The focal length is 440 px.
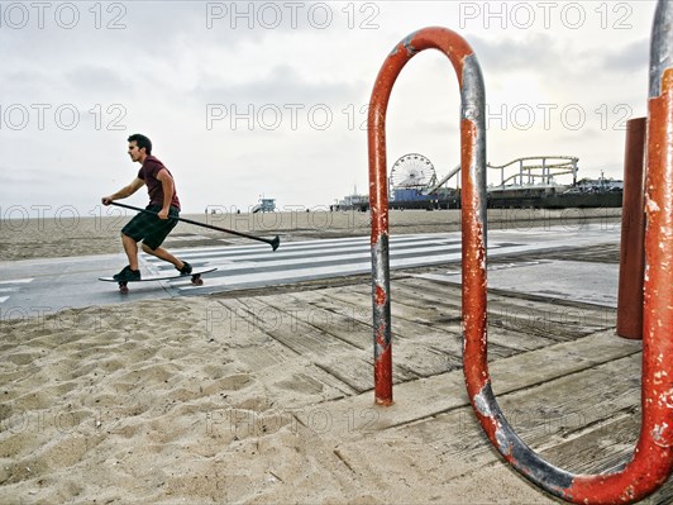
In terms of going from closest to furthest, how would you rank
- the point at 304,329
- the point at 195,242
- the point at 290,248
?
1. the point at 304,329
2. the point at 290,248
3. the point at 195,242

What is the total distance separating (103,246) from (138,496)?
11153 mm

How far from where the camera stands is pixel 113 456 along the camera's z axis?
1471 millimetres

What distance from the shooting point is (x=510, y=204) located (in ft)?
141

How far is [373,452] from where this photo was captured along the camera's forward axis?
1425 mm

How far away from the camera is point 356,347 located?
2.52 meters

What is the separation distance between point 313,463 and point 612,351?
177 centimetres

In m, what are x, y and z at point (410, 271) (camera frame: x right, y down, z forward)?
(0.90, 0.23, 5.35)

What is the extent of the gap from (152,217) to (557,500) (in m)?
4.44

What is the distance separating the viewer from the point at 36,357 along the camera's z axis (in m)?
2.46

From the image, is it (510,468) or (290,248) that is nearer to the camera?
(510,468)

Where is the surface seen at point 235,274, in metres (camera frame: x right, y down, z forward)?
(-1.29, 0.28, 5.61)

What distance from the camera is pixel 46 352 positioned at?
2534 mm

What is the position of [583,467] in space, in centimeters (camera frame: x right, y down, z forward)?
(74, 64, 131)

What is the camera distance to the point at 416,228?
14956mm

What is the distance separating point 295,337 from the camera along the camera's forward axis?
108 inches

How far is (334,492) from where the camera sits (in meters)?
1.24

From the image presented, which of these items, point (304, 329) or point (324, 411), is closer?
point (324, 411)

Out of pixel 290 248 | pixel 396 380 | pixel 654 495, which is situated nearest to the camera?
pixel 654 495

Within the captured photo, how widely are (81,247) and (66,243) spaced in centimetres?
193

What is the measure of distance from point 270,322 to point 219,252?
5.56 m

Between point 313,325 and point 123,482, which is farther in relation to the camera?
point 313,325

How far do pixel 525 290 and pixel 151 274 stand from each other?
4.48 meters
